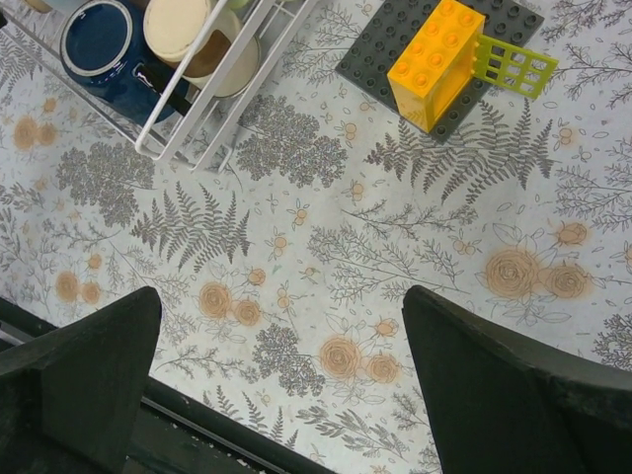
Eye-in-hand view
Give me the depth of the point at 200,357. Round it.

0.46 metres.

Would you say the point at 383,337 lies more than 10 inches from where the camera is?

Yes.

